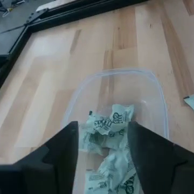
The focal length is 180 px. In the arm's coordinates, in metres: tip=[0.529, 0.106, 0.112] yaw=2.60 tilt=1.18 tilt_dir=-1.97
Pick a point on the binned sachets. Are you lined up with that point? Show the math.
Binned sachets: pixel (112, 121)
Spot straight below the gripper: (125, 174)
Gap right in the picture ≈ -0.005 m
Gap up in the picture ≈ 0.059 m
Picture right, in the arm's axes = (cos(yaw), sin(yaw)) = (cos(2.60), sin(2.60)) = (-0.857, 0.516)
Picture up, in the arm's axes = (-sin(yaw), cos(yaw)) = (-0.516, -0.857)
Move = gap right × picture right + gap up × picture up = -0.005 × (-0.857, 0.516) + 0.059 × (-0.516, -0.857) = (-0.026, -0.053) m
New position = tip + move = (0.529, 0.106) + (-0.026, -0.053) = (0.503, 0.053) m
Length of the move = √((-0.026)² + (-0.053)²) = 0.059 m
Lined up (within 0.02 m)? 0.059 ≥ 0.02, so no
